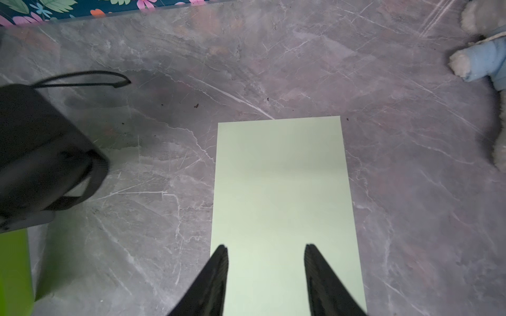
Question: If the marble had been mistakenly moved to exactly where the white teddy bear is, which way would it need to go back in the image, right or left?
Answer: left

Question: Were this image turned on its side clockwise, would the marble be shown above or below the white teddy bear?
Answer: above

